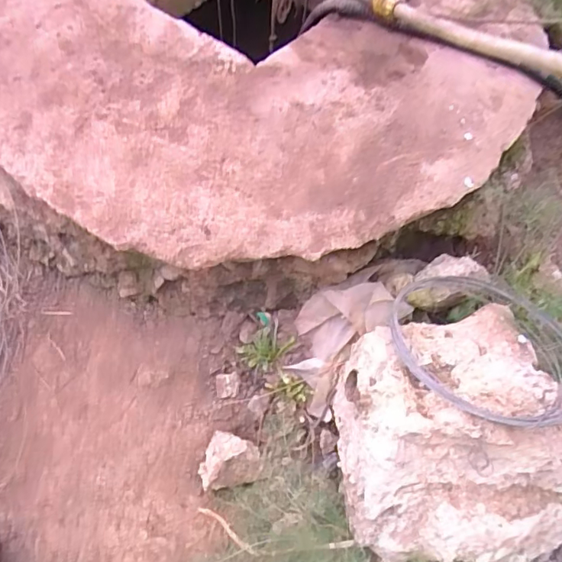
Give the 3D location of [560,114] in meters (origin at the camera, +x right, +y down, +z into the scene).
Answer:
(0.817, -0.485, 1.426)

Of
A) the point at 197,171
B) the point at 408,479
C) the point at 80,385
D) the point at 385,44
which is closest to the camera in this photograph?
the point at 408,479

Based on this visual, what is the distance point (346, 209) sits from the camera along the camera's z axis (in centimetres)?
80.0

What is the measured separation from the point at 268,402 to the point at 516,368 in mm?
419

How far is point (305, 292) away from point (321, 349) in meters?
0.120

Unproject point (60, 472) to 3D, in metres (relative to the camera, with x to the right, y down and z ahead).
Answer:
(-0.407, 0.354, 0.903)

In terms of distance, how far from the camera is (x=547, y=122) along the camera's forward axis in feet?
4.691

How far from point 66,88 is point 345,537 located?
0.962 meters

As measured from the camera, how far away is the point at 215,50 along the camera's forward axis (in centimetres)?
103.2

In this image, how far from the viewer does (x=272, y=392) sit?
34.37 inches

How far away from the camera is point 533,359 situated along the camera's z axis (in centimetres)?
86.5

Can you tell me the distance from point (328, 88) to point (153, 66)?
14.14 inches

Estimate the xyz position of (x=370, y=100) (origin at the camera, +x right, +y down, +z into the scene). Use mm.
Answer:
(177, -356, 961)

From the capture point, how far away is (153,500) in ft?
2.849

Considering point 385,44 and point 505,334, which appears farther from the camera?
point 385,44

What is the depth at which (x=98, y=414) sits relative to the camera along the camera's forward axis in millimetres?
923

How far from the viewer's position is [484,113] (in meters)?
0.984

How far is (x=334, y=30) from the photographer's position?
3.726 ft

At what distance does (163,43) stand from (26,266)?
1.858ft

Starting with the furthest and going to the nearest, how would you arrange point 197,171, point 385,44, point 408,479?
point 385,44, point 197,171, point 408,479

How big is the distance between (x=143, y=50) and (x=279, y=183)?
0.482m

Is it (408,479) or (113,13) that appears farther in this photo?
(113,13)

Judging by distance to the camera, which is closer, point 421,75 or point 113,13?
point 421,75
